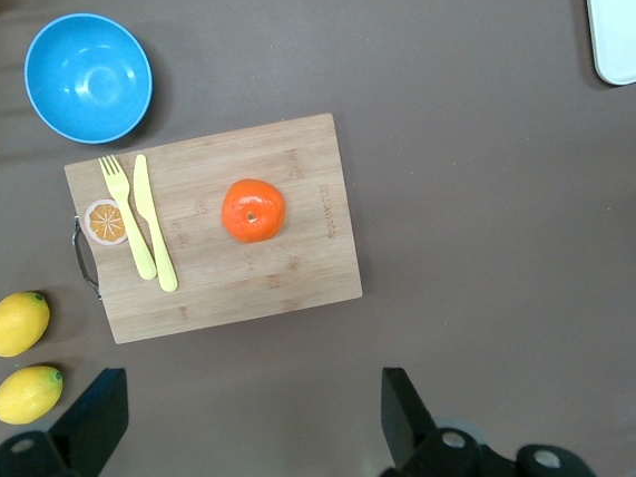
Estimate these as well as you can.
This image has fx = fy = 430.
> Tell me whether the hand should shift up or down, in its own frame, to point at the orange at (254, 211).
Up
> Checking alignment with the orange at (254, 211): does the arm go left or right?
Left
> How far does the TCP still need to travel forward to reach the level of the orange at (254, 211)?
Roughly 31.7 cm
